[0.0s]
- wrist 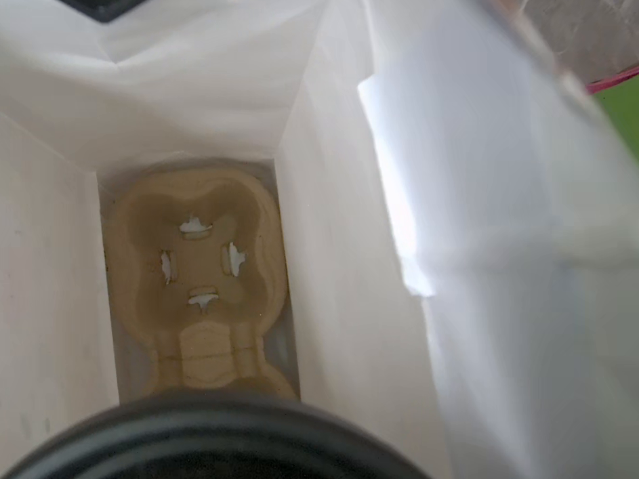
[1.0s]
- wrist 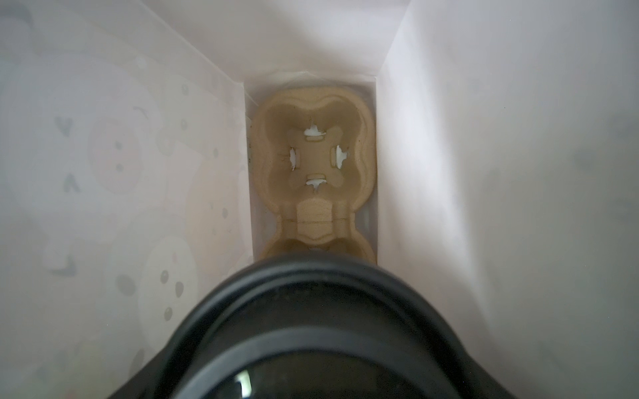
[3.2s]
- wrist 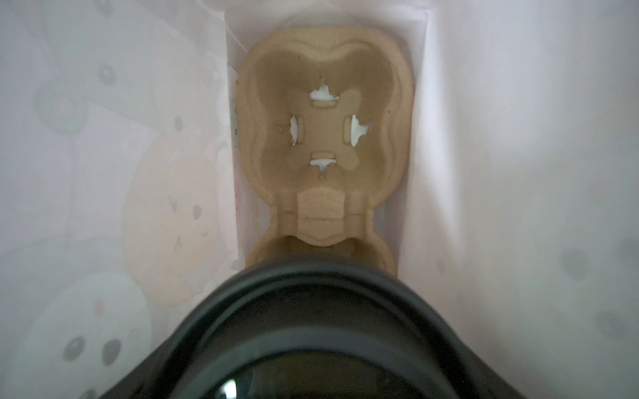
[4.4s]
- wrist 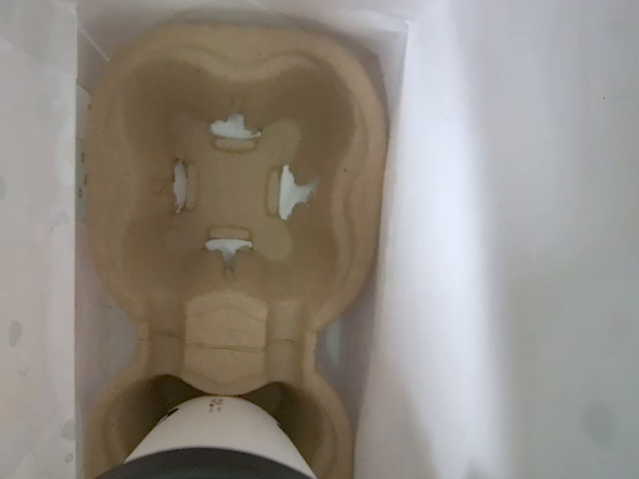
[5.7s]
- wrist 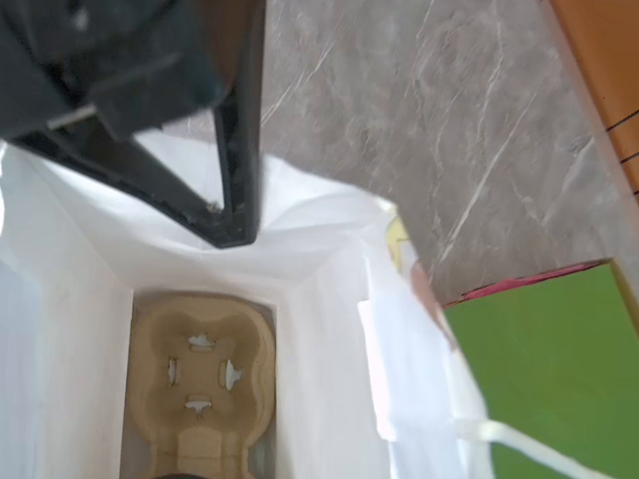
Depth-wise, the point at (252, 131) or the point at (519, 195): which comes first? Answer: The point at (252, 131).
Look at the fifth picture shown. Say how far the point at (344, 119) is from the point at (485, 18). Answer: 22.0 cm.
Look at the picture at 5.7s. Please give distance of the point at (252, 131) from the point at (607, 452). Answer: 41.8 cm.
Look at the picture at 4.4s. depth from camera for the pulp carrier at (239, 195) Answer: 17.0 cm.
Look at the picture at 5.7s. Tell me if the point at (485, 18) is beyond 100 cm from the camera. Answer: Nope.
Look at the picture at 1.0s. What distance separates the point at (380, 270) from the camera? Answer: 7.2 cm.
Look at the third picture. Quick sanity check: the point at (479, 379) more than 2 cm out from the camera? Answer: Yep.
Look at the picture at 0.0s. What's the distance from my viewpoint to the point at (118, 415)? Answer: 6.1 cm.
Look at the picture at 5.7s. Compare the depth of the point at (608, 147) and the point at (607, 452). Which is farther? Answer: The point at (608, 147).
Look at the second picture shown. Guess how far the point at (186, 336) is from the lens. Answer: 6.9 cm.
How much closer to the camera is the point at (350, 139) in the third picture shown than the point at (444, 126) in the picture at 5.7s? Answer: 37.0 cm.
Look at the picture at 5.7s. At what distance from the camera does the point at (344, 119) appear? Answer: 48.8 cm.
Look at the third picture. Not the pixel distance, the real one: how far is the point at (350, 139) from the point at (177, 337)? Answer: 13.4 cm.
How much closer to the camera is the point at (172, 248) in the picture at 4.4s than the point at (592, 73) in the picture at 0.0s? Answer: 26.1 cm.
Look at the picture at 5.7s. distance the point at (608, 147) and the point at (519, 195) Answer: 13.0 cm.
